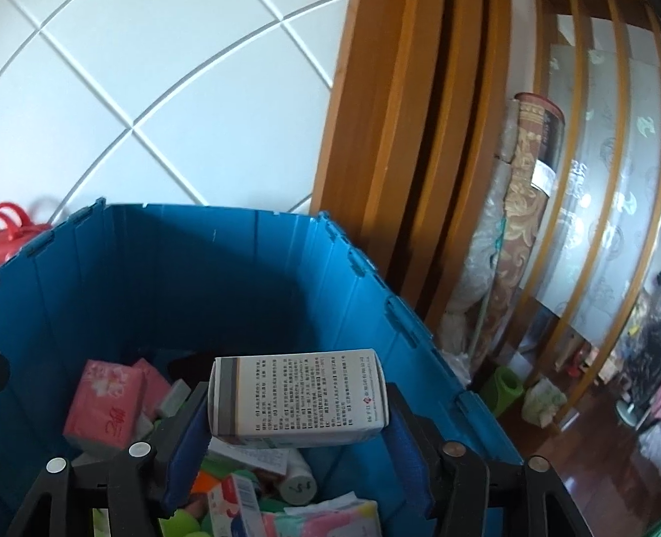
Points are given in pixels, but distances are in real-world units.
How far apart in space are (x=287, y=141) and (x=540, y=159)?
2.618 feet

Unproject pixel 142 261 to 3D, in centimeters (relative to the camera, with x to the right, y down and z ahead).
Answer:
(-32.5, -2.1, 46.9)

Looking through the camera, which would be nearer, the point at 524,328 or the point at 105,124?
the point at 105,124

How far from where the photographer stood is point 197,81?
1.765 feet

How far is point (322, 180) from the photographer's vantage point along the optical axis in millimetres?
657

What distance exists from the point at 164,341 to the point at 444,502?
1.948 ft

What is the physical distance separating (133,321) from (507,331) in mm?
1301

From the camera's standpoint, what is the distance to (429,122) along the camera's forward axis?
0.662 meters

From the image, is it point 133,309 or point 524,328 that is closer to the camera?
point 133,309

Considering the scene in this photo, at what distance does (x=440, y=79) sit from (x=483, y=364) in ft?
3.508

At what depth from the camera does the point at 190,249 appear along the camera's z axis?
488 mm

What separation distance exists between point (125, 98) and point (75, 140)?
0.148m

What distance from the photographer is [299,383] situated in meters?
0.100

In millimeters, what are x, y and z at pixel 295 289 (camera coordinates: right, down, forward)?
(-63, 38, 549)

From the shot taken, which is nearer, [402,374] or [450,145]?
[402,374]

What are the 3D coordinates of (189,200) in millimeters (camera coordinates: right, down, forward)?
(-318, -164, 645)

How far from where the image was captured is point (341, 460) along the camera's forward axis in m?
0.272

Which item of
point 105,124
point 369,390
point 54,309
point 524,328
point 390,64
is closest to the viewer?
point 369,390

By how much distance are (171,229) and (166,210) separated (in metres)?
0.035

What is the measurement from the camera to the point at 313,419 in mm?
92

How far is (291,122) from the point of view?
26.16 inches

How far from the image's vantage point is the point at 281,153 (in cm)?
68.8

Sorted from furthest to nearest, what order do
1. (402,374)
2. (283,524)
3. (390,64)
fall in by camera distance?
1. (390,64)
2. (402,374)
3. (283,524)
